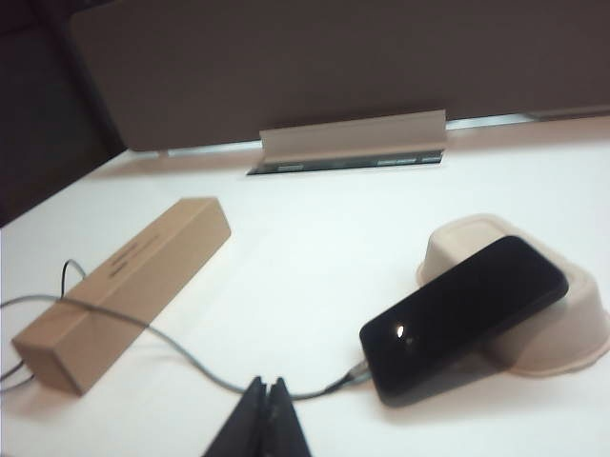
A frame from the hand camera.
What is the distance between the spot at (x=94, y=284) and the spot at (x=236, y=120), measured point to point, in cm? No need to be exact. approx 53 centimeters
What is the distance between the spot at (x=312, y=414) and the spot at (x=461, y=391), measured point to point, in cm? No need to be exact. approx 12 centimeters
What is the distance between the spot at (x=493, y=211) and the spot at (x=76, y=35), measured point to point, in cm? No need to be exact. approx 91 centimeters
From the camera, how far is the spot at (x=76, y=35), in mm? Somewhere near 930 millimeters.
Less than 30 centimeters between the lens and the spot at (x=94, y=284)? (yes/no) no
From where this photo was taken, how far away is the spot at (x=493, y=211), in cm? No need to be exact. Looks like 54 centimeters.
